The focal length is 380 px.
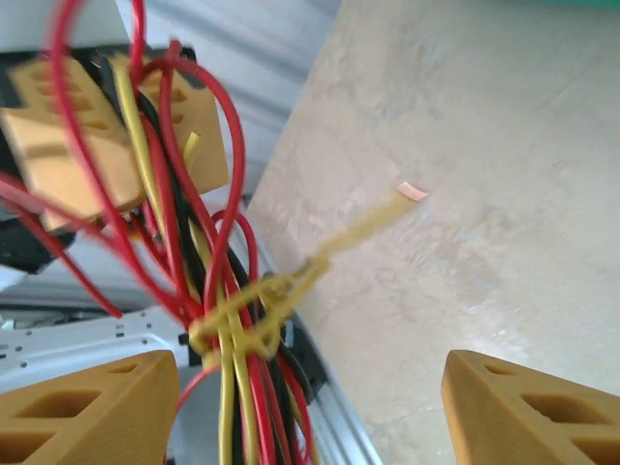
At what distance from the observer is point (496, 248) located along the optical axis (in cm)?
31.5

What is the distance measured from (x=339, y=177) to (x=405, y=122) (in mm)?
114

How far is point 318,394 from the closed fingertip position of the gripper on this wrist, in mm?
406

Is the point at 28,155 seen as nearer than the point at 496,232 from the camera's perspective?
Yes

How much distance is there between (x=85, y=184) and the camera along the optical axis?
0.328 ft

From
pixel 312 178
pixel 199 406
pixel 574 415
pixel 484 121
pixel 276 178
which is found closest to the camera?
pixel 574 415

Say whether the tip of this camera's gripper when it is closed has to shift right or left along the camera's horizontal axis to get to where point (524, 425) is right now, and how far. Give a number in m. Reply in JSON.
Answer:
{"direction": "right", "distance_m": 0.034}

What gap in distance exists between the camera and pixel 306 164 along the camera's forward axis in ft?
1.85

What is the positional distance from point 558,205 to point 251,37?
0.51m

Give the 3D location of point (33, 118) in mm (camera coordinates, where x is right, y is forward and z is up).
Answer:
(-71, 97, 29)

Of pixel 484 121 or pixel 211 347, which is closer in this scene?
pixel 211 347

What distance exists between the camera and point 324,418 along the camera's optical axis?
448mm

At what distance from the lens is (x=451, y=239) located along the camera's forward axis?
0.35m

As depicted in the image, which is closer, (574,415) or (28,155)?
(574,415)

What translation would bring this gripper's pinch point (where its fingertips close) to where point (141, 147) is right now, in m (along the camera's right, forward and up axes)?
(-0.042, 0.001, 0.054)

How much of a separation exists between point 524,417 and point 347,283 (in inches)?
15.40

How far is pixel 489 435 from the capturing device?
7.1cm

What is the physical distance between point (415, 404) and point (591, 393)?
0.32 meters

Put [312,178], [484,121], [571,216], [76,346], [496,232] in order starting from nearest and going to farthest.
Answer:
[571,216] → [496,232] → [484,121] → [76,346] → [312,178]

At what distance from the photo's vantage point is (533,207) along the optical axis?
11.65 inches

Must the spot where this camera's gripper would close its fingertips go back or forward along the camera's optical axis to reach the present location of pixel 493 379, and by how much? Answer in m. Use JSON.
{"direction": "back", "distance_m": 0.019}

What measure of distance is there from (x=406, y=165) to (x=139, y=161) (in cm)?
35.0

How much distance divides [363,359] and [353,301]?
6.5 cm

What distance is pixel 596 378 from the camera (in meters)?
0.25

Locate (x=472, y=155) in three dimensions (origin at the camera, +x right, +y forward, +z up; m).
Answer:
(0.150, 0.346, 0.068)

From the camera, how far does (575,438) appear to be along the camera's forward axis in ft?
0.19

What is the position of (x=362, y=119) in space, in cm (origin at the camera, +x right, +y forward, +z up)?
(6.9, 47.7, 13.8)
